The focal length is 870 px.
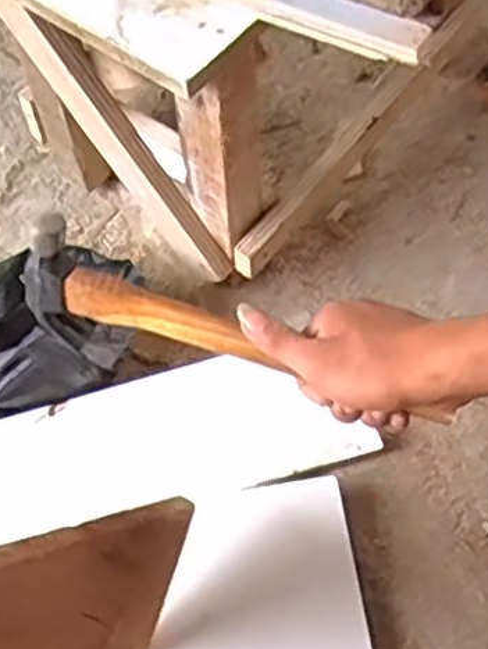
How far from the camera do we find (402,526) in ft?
2.20

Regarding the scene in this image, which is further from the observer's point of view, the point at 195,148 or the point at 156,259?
the point at 156,259

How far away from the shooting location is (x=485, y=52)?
2.959ft

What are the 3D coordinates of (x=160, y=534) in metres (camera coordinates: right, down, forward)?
(-0.053, 0.134, 0.551)

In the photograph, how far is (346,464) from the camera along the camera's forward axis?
2.263ft

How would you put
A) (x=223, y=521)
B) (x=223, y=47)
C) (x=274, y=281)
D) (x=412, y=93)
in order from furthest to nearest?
(x=412, y=93) → (x=274, y=281) → (x=223, y=521) → (x=223, y=47)

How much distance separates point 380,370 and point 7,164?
0.57m

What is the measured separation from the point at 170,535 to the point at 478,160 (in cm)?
49.9

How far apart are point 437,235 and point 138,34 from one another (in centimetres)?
35.9

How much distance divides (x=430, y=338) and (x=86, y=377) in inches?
13.61

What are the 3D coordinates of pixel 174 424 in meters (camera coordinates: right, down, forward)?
(-0.057, 0.081, 0.705)

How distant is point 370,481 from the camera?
0.69 meters

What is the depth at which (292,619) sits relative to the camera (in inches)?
24.75

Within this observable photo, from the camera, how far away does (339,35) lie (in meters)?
0.56

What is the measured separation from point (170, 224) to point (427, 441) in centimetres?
27.7

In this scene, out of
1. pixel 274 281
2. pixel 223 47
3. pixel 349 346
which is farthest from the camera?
pixel 274 281

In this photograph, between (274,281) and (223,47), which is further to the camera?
(274,281)

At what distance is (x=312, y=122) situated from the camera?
0.89m

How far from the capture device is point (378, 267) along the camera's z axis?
2.624 feet

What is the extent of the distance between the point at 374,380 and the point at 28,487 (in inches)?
13.29

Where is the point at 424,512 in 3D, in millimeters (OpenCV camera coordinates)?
(141, 146, 675)

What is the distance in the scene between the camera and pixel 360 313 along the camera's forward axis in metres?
0.50

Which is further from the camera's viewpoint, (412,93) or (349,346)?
(412,93)
